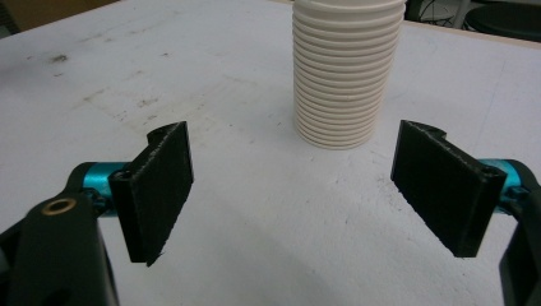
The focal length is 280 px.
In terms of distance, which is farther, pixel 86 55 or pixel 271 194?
pixel 86 55

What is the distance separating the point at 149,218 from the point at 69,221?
20mm

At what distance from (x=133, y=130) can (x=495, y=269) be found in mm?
290

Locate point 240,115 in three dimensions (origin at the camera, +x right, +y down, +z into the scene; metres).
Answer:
(-0.028, -0.036, 0.268)

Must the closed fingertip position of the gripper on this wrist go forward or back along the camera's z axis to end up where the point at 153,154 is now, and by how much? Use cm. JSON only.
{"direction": "back", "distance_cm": 2.9}

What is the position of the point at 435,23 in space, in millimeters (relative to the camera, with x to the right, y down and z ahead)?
(1079, -842, 1792)

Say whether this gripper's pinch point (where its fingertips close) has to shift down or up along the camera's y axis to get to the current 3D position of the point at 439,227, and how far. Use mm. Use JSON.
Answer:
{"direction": "down", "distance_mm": 17}

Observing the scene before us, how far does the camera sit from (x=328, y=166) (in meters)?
0.214

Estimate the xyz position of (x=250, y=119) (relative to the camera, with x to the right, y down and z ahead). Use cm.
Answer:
(-1.8, -3.2, 26.2)

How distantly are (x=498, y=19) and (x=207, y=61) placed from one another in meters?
1.008

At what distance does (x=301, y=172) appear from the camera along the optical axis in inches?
8.33

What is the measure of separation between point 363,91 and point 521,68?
237 mm

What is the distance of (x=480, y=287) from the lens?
0.483ft

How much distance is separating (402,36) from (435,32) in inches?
1.81

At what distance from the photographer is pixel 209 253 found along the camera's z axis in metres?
0.171

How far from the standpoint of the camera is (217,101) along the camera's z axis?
0.941ft

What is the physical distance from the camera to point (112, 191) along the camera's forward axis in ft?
0.235

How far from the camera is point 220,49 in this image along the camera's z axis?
0.377 m

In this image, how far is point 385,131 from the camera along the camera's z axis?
23.8cm

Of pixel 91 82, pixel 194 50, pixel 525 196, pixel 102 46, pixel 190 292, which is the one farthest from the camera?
pixel 102 46

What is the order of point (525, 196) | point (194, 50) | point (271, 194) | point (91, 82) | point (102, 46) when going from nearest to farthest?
point (525, 196), point (271, 194), point (91, 82), point (194, 50), point (102, 46)

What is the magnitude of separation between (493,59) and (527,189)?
0.323 meters

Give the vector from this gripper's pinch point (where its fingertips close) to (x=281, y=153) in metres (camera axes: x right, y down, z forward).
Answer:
(0.000, -0.006, 0.114)

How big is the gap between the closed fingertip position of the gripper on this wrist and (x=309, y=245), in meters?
0.078

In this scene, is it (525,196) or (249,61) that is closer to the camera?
(525,196)

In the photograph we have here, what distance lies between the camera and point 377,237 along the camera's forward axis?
17.0 cm

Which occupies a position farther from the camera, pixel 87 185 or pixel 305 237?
pixel 305 237
